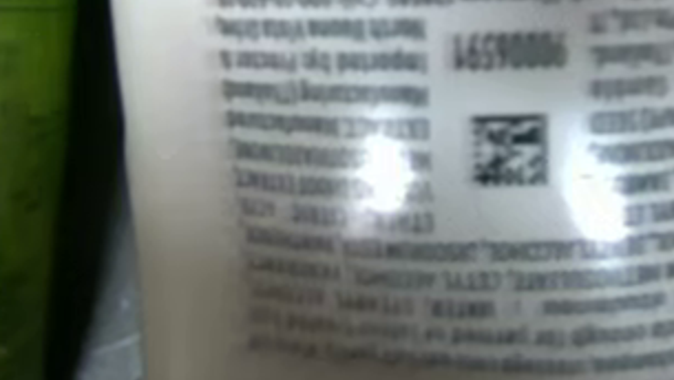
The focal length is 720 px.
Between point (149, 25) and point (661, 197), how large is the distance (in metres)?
0.042

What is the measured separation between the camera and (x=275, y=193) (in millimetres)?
55

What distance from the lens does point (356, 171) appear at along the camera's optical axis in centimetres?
5.3

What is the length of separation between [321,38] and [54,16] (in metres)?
0.046

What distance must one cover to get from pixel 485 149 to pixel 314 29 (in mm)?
15

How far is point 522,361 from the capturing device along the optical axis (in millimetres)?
54

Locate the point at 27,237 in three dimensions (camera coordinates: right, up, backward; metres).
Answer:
(-0.036, -0.005, -0.090)

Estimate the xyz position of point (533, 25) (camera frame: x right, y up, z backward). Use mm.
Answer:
(14, 12, -49)

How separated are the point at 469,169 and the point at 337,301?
14 mm

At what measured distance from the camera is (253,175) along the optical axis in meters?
0.056

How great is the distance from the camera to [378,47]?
0.052 m

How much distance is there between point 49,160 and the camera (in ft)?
0.295

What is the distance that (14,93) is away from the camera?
0.269ft

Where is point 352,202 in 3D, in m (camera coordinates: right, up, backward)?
(0.001, -0.001, -0.054)

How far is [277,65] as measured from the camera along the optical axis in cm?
5.3

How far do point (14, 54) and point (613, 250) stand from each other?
0.064 m

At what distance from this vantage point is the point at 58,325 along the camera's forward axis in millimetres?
104
